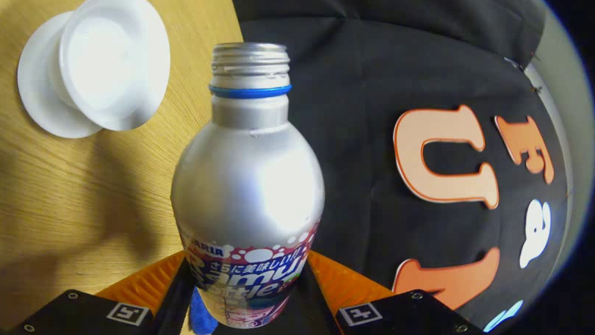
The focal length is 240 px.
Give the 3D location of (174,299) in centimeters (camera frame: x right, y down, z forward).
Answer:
(-4.8, 6.7, 7.7)

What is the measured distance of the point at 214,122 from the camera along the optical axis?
7.5 centimetres

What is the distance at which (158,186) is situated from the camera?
0.200 metres

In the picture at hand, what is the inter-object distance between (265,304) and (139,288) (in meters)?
0.065

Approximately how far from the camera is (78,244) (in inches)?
3.91

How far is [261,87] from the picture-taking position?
0.067m

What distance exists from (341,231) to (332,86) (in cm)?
34.0

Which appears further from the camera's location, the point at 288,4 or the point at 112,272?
the point at 288,4

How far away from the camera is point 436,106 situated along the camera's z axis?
0.467 m

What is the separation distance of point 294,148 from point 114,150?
0.483 ft

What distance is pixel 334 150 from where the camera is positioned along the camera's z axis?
1.457 ft

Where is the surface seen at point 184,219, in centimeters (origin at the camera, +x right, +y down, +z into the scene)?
(-3.9, 2.1, 7.4)

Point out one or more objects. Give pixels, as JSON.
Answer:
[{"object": "silver water bottle", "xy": [247, 173]}, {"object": "teacup", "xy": [106, 59]}, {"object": "white saucer", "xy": [40, 92]}]

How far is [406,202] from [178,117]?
0.386 meters

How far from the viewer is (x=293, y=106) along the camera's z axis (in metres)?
0.481

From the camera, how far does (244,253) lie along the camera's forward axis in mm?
74

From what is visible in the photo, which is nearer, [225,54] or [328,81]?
[225,54]

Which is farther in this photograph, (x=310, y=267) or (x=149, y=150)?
(x=149, y=150)
